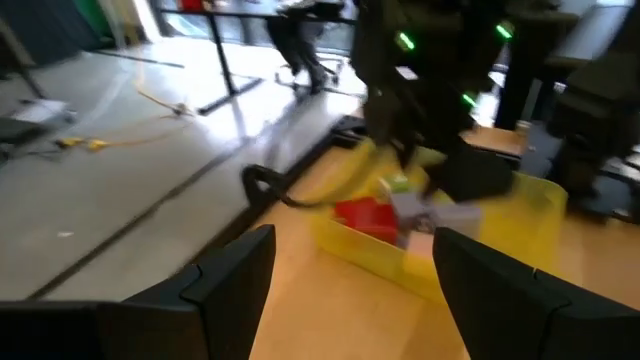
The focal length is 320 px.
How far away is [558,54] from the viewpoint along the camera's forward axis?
672 millimetres

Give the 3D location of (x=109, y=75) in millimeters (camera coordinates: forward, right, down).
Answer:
(3551, -2367, -1194)

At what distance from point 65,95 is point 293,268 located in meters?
3.885

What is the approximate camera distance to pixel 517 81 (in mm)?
752

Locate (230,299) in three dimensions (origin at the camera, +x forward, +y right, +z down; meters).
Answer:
(0.071, -0.020, 0.025)

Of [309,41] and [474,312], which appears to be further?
[309,41]

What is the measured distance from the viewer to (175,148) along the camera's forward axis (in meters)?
2.274

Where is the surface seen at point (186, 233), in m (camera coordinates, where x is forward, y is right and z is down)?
(1.616, -0.684, 0.252)

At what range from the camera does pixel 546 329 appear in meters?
0.058

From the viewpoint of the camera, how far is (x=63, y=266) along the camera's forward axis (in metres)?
1.511

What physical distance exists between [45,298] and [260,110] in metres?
1.815

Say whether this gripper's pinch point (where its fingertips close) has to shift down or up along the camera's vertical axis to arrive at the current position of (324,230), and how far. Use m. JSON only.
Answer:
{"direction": "down", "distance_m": 0.036}

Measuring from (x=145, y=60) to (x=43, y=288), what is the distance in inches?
129.00

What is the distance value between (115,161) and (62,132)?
32.92 inches

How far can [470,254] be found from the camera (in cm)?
8.3

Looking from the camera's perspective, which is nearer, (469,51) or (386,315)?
(469,51)

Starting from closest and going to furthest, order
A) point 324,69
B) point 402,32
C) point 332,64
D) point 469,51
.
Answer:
point 402,32 → point 469,51 → point 324,69 → point 332,64

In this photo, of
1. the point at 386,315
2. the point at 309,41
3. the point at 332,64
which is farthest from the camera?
the point at 332,64

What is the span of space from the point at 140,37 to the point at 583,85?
16.882 feet

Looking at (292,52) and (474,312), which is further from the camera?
(292,52)

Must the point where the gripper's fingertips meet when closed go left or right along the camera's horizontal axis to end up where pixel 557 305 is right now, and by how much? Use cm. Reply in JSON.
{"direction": "right", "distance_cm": 3.2}

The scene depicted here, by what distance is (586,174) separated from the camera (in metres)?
0.405

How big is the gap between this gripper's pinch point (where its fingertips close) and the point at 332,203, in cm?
32.8

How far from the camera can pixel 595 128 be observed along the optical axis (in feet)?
1.152

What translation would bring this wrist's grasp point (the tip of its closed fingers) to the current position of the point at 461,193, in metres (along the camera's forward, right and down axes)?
(0.161, 0.106, -0.010)

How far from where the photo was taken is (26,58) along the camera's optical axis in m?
3.542

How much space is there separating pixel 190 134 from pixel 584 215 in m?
2.452
